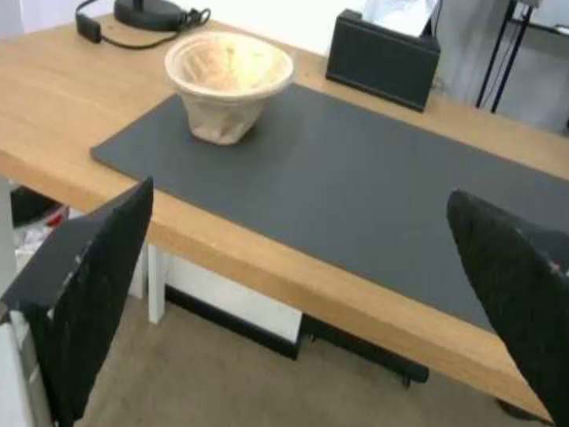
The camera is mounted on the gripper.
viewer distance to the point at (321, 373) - 130.0 cm
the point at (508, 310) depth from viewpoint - 10.3 cm
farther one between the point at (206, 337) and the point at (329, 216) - the point at (206, 337)
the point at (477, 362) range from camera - 30.1 cm
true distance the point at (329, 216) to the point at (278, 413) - 90.0 cm
